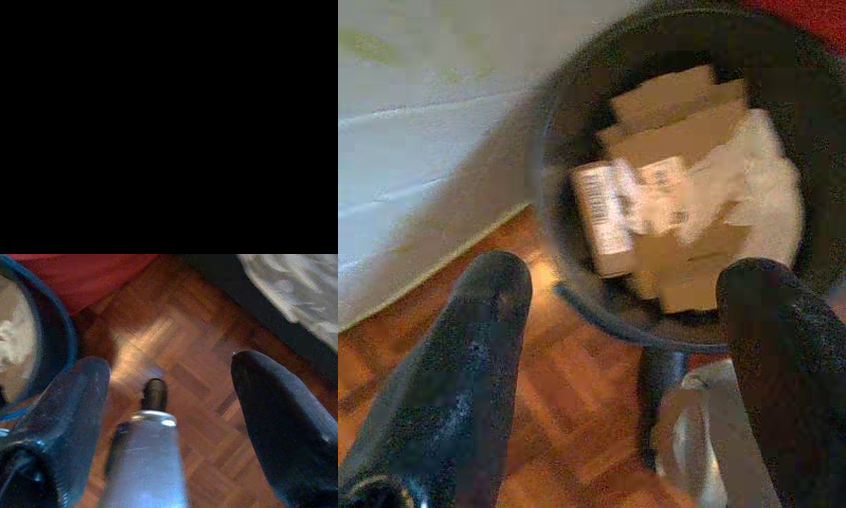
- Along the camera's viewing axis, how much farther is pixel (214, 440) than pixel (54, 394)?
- Just about 605mm.
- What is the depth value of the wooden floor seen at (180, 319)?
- About 633mm.
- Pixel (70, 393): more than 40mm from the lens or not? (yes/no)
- yes
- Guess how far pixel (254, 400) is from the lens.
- The depth is 82mm.
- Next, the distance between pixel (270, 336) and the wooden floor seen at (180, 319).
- About 259mm apart.
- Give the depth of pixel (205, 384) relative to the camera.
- It's 653mm away.
